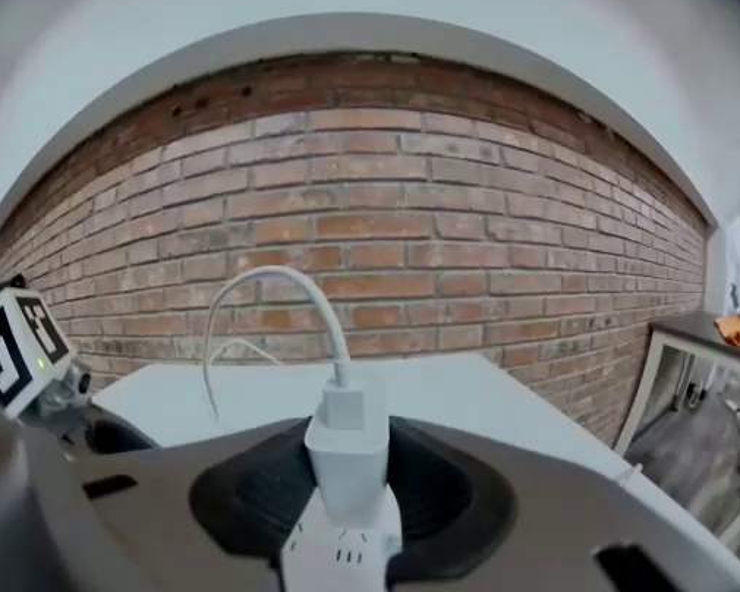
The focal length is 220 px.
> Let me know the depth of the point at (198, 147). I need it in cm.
37.0 centimetres.
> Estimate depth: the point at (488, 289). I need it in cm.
47.0 centimetres.
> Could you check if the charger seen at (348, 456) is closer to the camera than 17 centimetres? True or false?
True.
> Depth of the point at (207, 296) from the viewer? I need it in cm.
40.9 centimetres.
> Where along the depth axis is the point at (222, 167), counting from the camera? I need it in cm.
38.4 centimetres.
